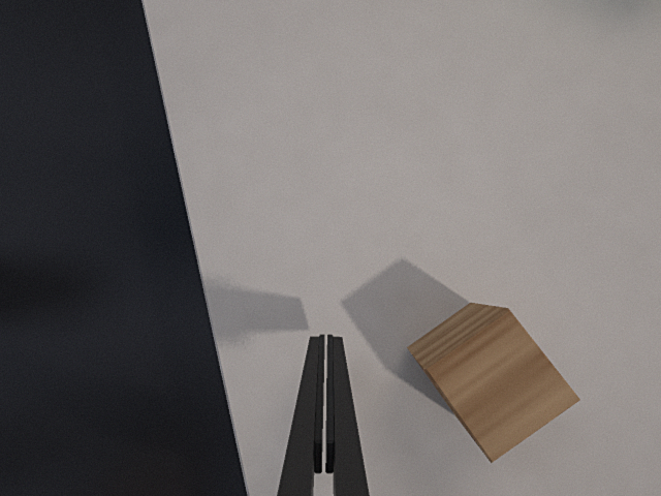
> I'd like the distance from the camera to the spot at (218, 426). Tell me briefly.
Approximately 0.727 metres.
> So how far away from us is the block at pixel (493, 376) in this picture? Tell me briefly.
Looks like 0.099 metres.
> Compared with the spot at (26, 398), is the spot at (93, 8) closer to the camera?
No
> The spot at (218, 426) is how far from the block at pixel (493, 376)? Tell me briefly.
They're about 0.809 metres apart.
